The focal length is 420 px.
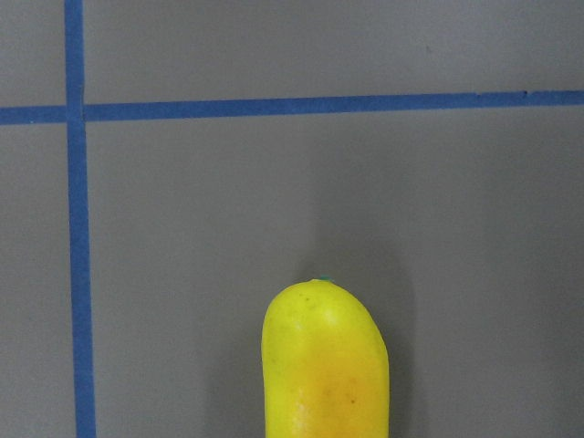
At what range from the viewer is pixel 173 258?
23.4 cm

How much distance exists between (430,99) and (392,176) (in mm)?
52

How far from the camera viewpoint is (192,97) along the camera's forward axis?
24.1 centimetres

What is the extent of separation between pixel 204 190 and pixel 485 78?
0.180 metres

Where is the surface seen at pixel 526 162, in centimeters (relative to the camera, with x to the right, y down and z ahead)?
(14.0, -3.5, 25.4)

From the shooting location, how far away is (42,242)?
229mm

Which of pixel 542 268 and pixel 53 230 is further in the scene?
pixel 542 268

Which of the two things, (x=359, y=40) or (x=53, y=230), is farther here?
(x=359, y=40)

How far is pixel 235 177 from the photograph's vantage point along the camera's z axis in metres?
0.240

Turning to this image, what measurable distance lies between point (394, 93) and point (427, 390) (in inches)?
6.81

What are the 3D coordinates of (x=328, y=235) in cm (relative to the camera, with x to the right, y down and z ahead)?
(2.1, 0.9, 24.2)

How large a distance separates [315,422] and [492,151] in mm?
183

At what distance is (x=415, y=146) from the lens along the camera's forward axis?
0.250m

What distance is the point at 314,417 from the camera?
7.06 inches

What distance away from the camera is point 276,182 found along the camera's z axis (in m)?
0.242

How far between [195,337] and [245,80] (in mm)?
147

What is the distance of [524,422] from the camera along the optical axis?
0.243 metres

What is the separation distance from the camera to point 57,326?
226 mm

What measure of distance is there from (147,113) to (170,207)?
55 millimetres

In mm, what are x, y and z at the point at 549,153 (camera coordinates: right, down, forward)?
(155, -40, 255)
